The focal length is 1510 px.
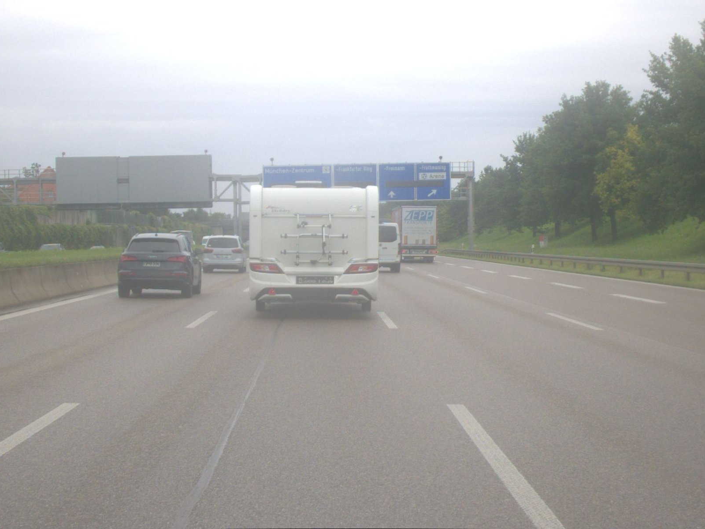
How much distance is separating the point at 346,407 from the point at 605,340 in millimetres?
10401

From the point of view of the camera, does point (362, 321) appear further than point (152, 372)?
Yes

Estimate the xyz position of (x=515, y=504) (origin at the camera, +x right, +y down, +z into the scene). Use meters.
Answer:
(0.96, 1.40, 8.88)

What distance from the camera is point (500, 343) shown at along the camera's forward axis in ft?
74.0

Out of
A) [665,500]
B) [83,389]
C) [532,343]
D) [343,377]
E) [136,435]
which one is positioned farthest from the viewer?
[532,343]

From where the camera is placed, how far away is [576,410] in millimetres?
13718

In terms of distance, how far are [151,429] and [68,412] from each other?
1.21 metres

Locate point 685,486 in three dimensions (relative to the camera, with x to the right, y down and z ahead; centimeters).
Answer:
(211, 139, 957)

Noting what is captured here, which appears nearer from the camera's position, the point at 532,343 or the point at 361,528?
the point at 361,528

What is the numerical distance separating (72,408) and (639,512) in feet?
21.0

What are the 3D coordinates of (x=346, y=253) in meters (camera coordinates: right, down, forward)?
(-0.11, -0.19, 26.96)

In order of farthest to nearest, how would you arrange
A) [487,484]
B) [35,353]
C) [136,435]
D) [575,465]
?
1. [35,353]
2. [136,435]
3. [575,465]
4. [487,484]

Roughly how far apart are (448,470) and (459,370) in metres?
7.48

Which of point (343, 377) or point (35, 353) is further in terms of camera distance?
point (35, 353)

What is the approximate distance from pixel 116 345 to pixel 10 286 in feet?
35.7

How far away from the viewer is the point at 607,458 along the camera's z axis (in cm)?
1084

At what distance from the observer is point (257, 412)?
13.3 m

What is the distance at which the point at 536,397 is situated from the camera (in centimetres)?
1469

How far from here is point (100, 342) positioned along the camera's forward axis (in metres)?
22.2

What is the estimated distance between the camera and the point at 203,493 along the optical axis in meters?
9.00

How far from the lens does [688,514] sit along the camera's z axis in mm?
8567

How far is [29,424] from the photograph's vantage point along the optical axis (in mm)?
12232

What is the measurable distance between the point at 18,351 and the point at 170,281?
16.1 metres
